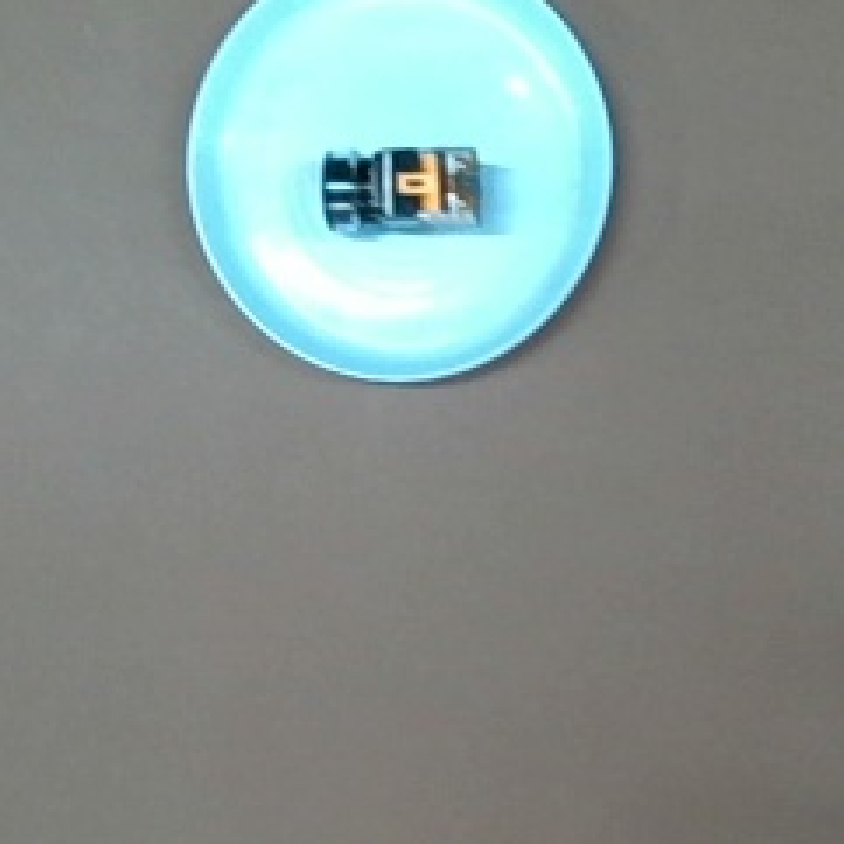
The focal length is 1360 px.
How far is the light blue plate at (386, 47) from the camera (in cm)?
59.4
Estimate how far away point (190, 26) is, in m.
0.602
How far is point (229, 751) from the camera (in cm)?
64.1
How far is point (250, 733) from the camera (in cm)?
63.9
